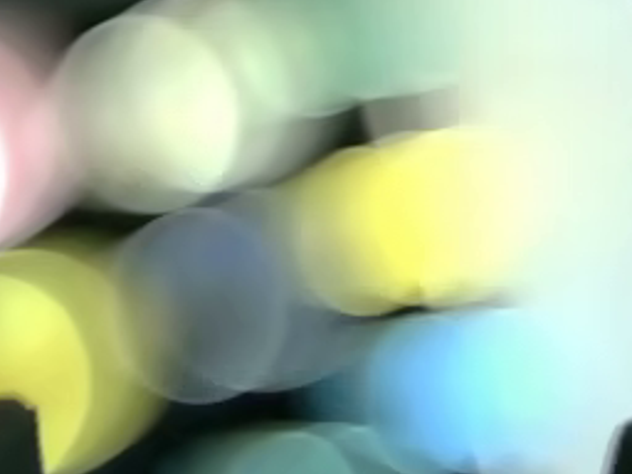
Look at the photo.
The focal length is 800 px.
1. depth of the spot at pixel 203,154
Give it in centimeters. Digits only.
32.2
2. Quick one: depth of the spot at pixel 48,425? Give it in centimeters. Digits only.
26.5
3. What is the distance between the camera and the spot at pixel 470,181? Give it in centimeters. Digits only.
37.3
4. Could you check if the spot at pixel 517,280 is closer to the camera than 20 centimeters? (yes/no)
No.
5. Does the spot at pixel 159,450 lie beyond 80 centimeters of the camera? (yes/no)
No.
